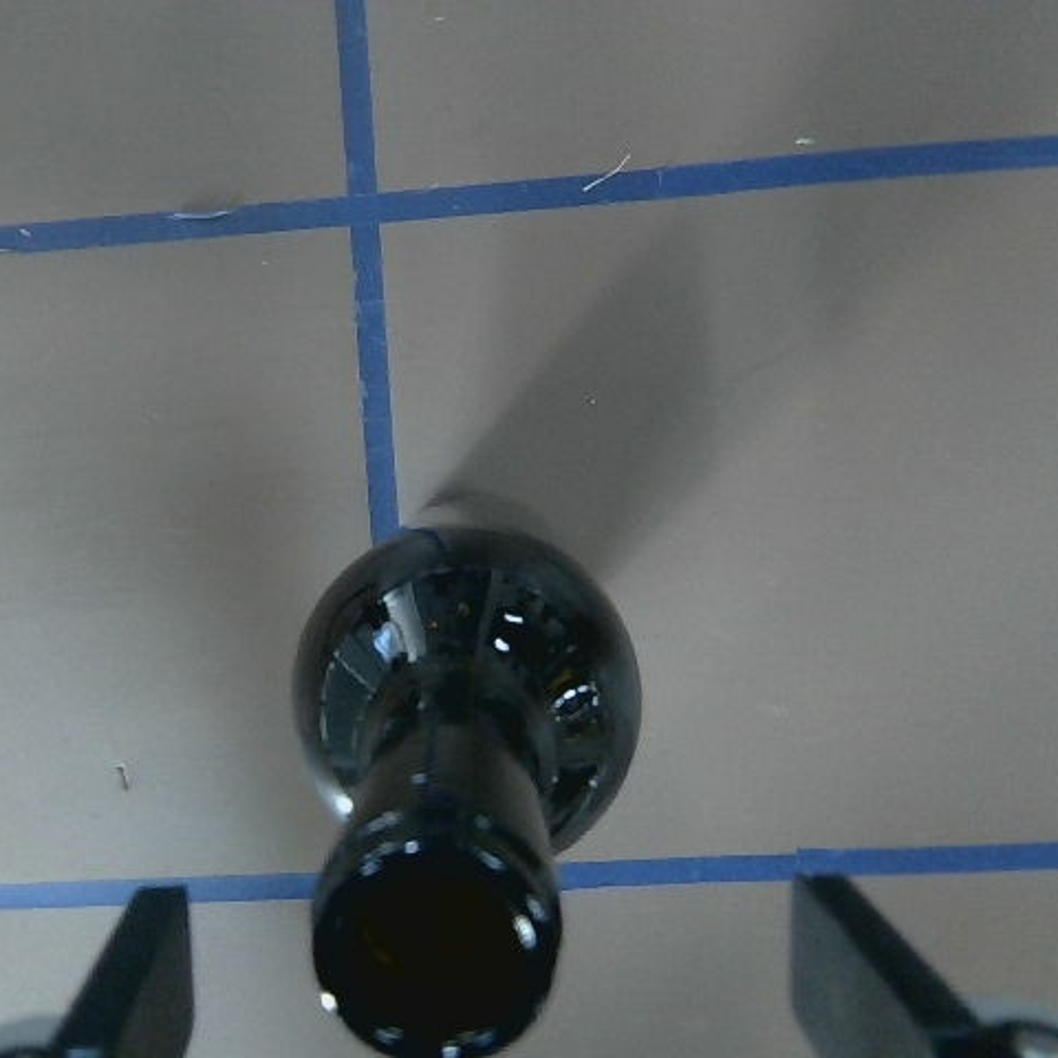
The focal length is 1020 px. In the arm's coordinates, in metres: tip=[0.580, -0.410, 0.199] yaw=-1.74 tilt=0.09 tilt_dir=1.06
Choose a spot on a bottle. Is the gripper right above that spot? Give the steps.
Bottle: pixel (457, 708)
Going straight down, the gripper lands at: (485, 905)
Gap right in the image ~ -0.005 m
Gap up in the image ~ 0.029 m
Image right, in the arm's axes = (cos(yaw), sin(yaw)) = (cos(-1.74), sin(-1.74)) = (-0.168, -0.986)
Image up, in the arm's axes = (-sin(yaw), cos(yaw)) = (0.986, -0.168)
Move = gap right * image right + gap up * image up = -0.005 * (-0.168, -0.986) + 0.029 * (0.986, -0.168) = (0.029, 0.000) m
New position = tip + move = (0.580, -0.410) + (0.029, 0.000) = (0.609, -0.410) m
Length of the move = sqrt(0.029**2 + 0.000**2) = 0.029 m
Lined up (within 0.02 m)? 0.029 >= 0.02, so no
